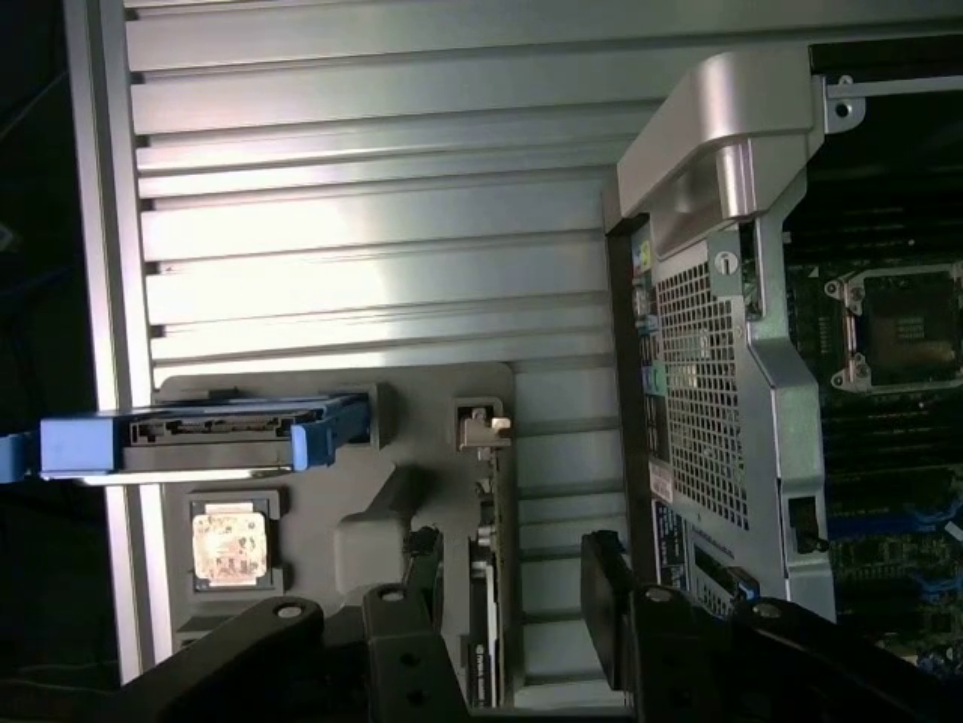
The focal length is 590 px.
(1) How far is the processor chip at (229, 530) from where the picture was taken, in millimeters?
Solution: 351
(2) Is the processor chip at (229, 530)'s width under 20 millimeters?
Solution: no
